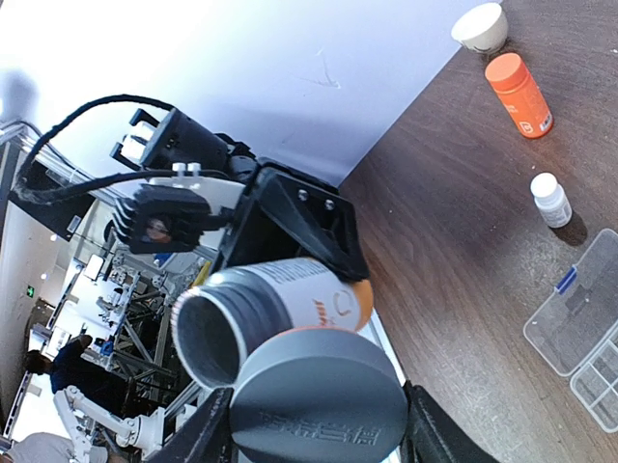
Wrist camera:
(1) Could you check if the small white bottle at (547, 192) is to the left or right of the grey cap at (319, 397) in this image?
Solution: Right
(2) To get to the grey cap at (319, 397), must the orange bottle at (507, 72) move right or left in the picture?
Solution: Left
(3) quick depth q: does the grey cap at (319, 397) need to go farther from the cam or closer to the cam to get to the small white bottle at (547, 192)?
Solution: Farther
(4) To reach the grey cap at (319, 397) in this image, which way should the small white bottle at (547, 192) go vertically?
Solution: Down
(5) Moving the gripper 20 inches ahead, are its fingertips carried past the orange bottle at (507, 72)? Return a boolean.
Solution: True
(6) which vertical way in the frame should the gripper move to stay clear of the orange bottle at (507, 72)?
Solution: Down
